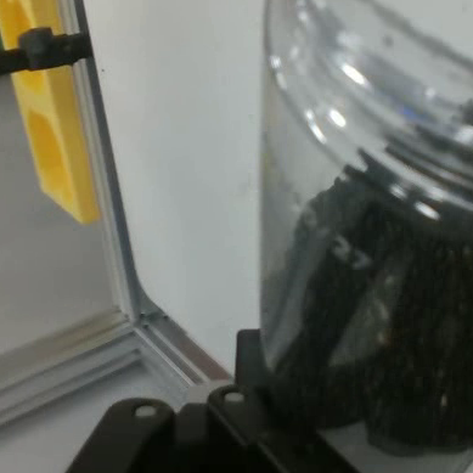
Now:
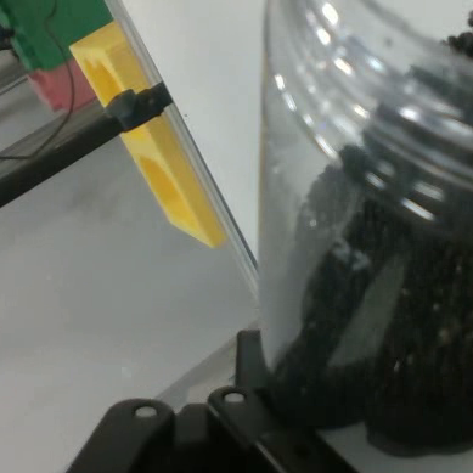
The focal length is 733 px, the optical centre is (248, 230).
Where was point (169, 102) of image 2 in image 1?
[87, 55]
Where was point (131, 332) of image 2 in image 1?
out of view
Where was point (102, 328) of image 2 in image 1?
out of view
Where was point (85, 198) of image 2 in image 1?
out of view
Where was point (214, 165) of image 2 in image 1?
[116, 131]
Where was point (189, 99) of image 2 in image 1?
[111, 52]
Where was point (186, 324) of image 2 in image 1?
[27, 300]
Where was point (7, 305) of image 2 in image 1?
out of view
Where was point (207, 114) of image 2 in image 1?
[127, 73]
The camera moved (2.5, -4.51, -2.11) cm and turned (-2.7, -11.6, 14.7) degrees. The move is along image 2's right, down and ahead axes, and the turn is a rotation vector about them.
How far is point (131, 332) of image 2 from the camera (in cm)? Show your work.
Match in image 1: out of view, so can't triangulate
Depth by eye ≈ 116.8 cm
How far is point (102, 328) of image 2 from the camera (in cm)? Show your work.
Match in image 1: out of view, so can't triangulate
Depth by eye ≈ 119.7 cm
